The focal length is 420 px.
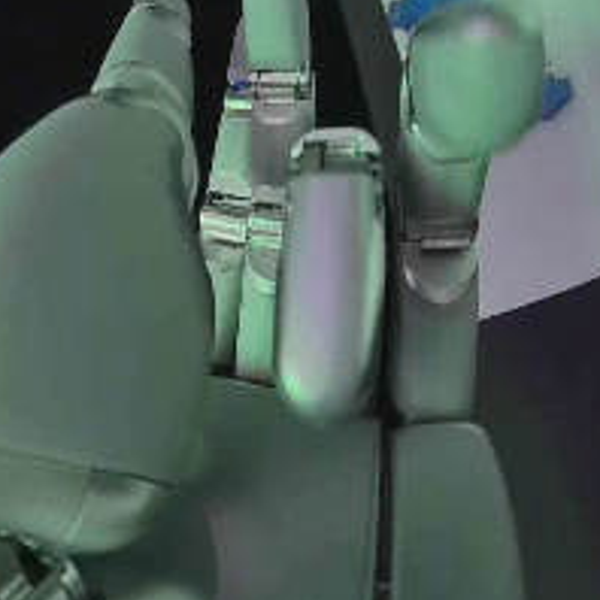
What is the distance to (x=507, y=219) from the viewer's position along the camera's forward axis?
0.724 ft

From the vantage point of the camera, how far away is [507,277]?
9.09 inches

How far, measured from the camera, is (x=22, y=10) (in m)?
0.54

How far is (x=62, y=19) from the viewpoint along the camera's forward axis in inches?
22.04

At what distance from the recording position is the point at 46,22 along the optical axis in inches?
21.81

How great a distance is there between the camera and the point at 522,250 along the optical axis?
0.698ft

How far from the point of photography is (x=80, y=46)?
56.7 centimetres
